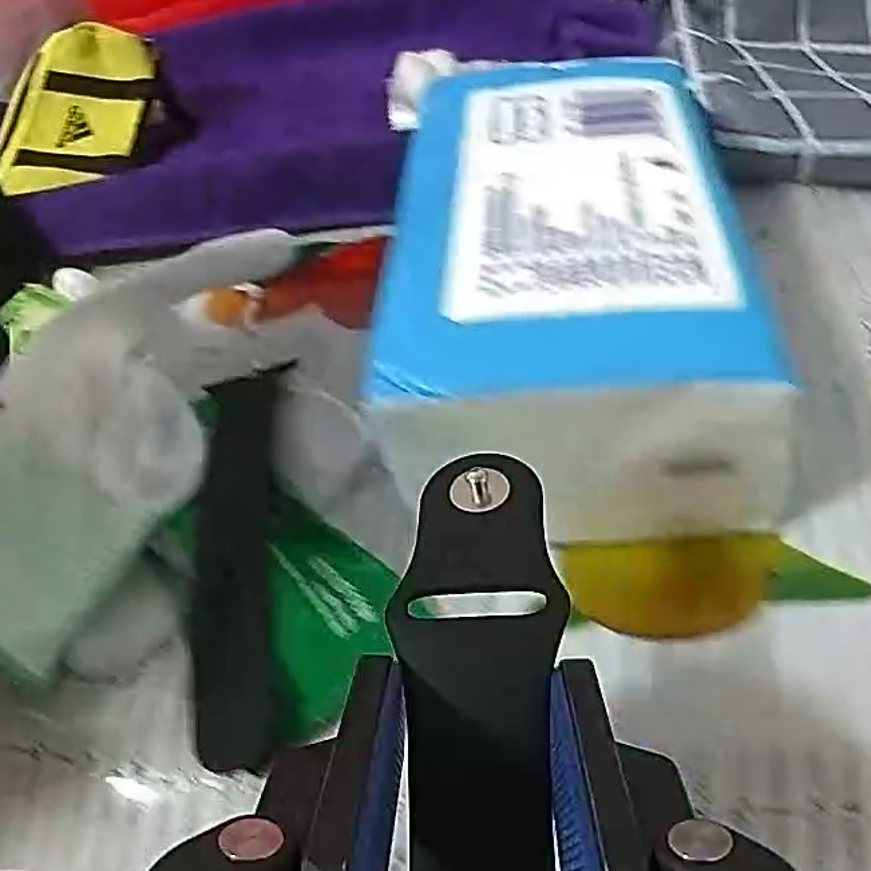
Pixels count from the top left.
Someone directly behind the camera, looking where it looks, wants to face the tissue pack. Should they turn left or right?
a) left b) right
b
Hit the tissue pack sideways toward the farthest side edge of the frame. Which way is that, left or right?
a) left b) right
a
